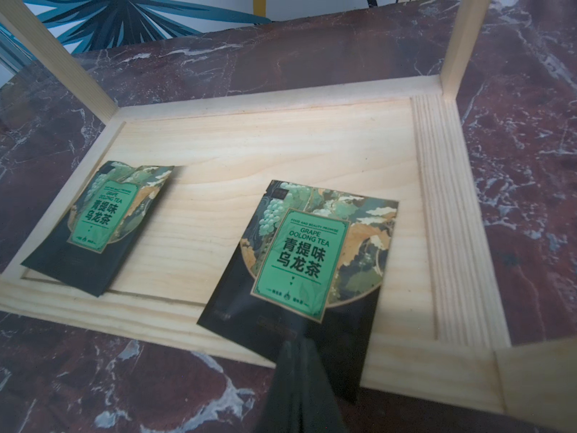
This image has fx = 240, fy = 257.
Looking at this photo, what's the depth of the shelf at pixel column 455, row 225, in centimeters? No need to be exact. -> It's 12 cm away.
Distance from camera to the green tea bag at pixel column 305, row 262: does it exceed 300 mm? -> Nope.
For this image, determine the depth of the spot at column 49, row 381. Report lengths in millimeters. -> Roughly 157 mm.
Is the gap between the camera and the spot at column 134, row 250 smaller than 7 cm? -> Nope.
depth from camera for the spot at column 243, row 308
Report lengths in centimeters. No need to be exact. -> It's roughly 12 cm from the lens.
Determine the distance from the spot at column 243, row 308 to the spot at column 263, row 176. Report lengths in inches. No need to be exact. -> I get 3 in.
